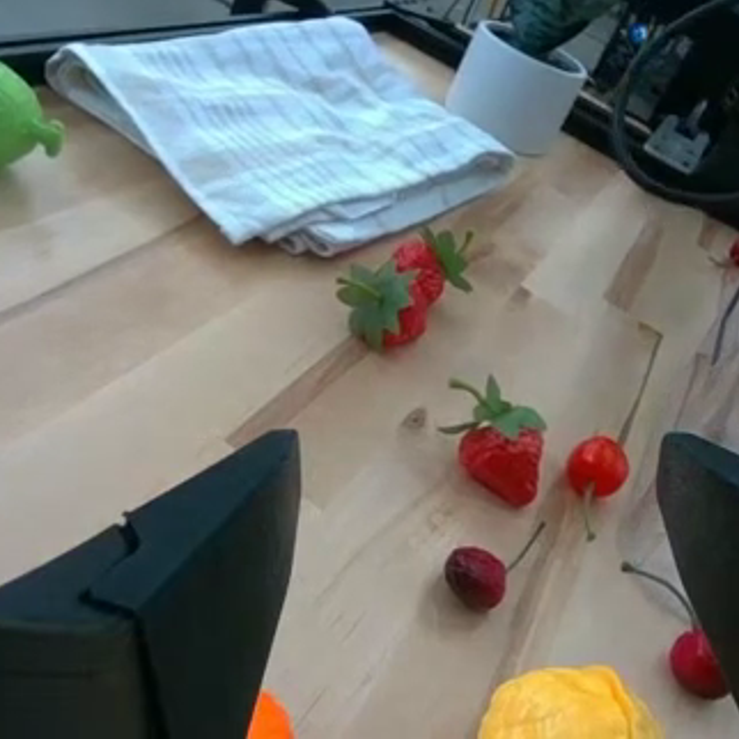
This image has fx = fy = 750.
Prompt: The yellow fruit at (563, 703) would fall on which page of a book spread, right or left, if the image is printed mirrored?
Response: left

Prompt: If the robot was trying to centre the yellow fruit at (563, 703), did its aim overshoot to the left?
Response: yes

